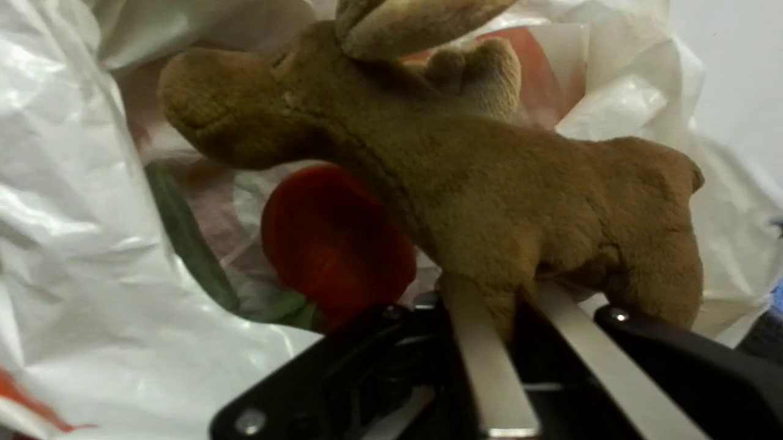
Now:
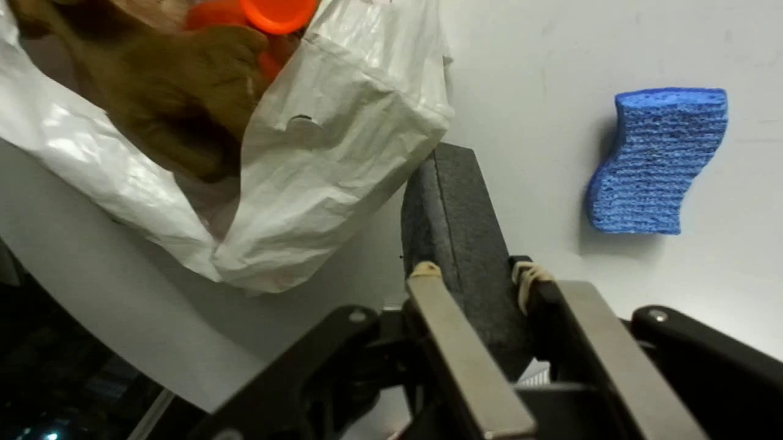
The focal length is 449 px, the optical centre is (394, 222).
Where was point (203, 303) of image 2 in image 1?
out of view
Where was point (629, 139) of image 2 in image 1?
out of view
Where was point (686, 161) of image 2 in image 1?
out of view
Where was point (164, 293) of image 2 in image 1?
out of view
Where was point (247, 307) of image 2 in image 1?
out of view
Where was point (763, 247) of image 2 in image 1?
out of view
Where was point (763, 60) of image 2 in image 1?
out of view
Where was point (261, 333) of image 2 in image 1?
out of view
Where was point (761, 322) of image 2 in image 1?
out of view
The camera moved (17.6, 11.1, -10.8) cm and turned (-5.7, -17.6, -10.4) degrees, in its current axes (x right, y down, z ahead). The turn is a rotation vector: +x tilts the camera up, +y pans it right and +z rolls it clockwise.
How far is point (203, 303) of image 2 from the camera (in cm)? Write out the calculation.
In image 1: out of view, so can't triangulate
Depth ~ 55.3 cm
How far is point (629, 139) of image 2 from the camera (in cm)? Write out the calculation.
In image 1: out of view, so can't triangulate
Depth ~ 30.6 cm
